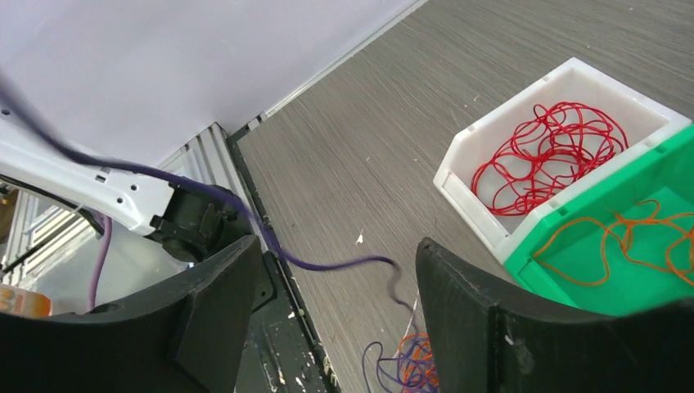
When you look at this picture and think about how far things are from the camera, which would you say is nearer, pixel 669,236 or pixel 269,182? pixel 669,236
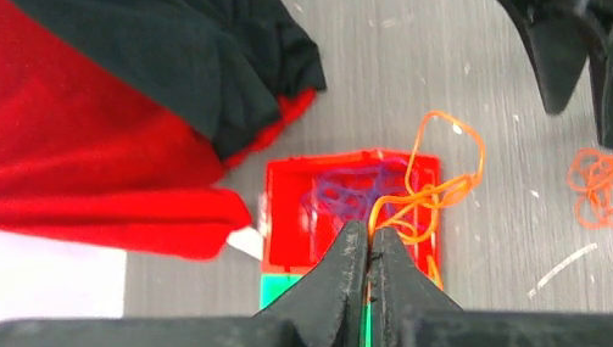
When you look at this picture and think about how far things are from the camera, which would you say is nearer, pixel 539,77 or pixel 124,281? pixel 539,77
